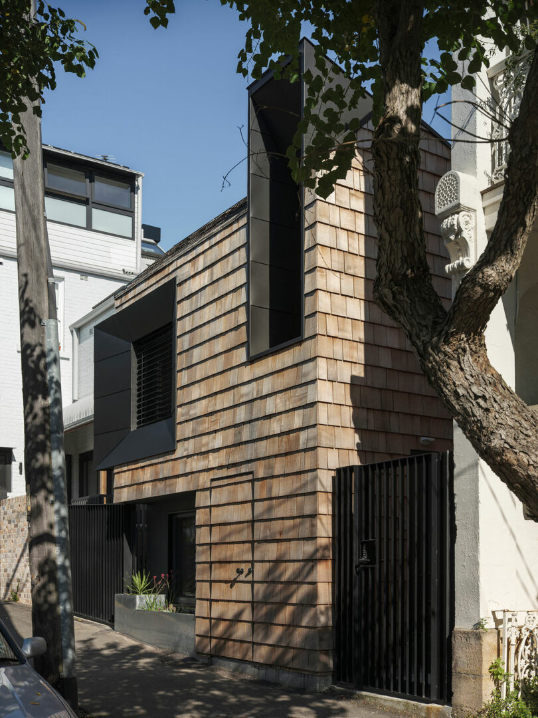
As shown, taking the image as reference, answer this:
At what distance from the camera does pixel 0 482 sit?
23859 millimetres

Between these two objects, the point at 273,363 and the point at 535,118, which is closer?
the point at 535,118

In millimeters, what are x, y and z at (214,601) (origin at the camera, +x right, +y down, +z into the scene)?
(-750, 3363, 11867)

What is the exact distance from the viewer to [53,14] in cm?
856

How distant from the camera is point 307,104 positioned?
20.8ft

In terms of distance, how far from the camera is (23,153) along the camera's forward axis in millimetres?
9008

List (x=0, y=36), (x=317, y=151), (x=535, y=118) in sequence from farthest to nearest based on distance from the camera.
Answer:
(x=0, y=36) > (x=317, y=151) > (x=535, y=118)

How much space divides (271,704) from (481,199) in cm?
575

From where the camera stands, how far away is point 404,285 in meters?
4.43

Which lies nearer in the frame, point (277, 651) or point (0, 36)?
point (0, 36)

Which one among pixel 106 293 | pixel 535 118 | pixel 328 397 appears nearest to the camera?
pixel 535 118

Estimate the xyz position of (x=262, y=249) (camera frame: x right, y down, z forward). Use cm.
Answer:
(-10, -152, 1188)

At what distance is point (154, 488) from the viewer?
14.0 meters

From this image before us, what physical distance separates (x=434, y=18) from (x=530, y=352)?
482cm

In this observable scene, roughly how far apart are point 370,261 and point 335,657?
496 cm

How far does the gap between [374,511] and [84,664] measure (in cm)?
510

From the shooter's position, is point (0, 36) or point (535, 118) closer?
point (535, 118)

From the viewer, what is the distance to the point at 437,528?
8500mm

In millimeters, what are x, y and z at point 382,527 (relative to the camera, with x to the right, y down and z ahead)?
(1251, 1859, 9461)

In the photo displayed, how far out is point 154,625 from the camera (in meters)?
13.5

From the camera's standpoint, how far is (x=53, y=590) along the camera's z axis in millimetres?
8188

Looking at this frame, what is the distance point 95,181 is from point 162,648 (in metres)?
16.5

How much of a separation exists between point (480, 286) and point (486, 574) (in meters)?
4.51
